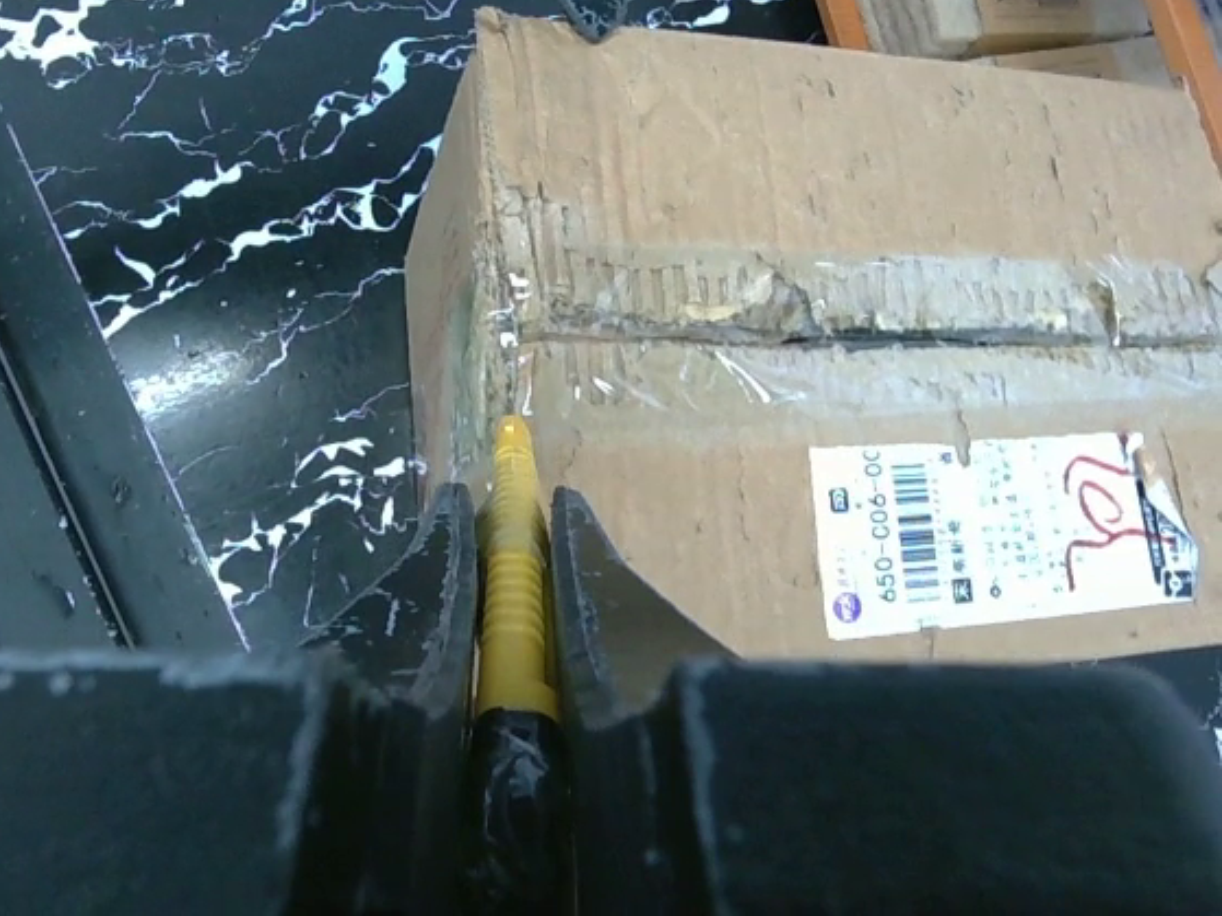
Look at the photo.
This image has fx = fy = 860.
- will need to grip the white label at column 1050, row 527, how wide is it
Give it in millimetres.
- About 50 mm.
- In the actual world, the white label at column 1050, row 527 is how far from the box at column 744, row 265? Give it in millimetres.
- About 116 mm apart.
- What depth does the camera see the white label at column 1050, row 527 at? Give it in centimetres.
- Maybe 24.3 cm.
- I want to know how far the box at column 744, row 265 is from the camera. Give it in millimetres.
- 236 mm, roughly.
